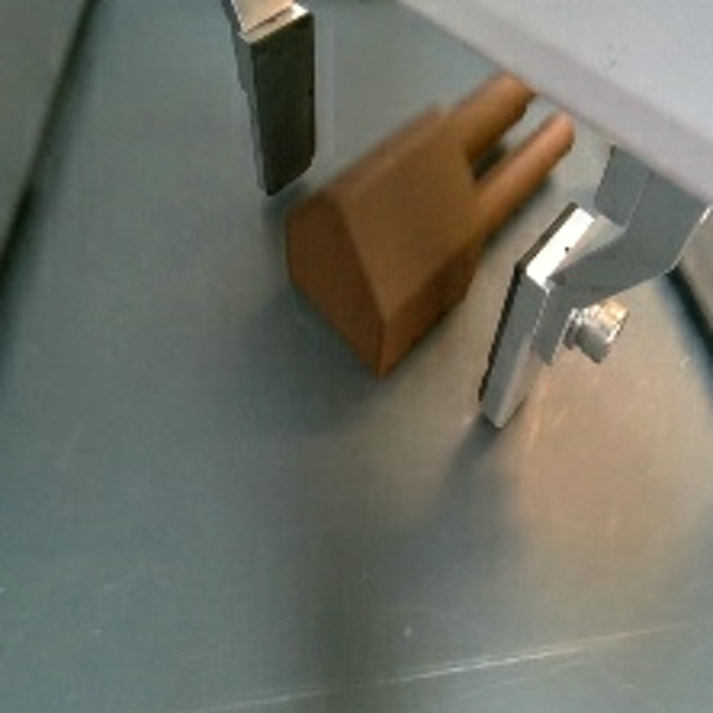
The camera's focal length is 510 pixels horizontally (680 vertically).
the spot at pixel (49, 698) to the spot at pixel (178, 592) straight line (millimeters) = 28
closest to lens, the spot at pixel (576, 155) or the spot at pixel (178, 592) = spot at pixel (178, 592)
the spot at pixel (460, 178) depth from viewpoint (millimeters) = 137
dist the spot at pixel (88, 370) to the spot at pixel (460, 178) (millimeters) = 109
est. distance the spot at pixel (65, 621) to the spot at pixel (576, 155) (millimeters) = 195
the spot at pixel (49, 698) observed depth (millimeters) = 99
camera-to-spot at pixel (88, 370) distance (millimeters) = 136
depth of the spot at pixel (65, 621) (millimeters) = 106
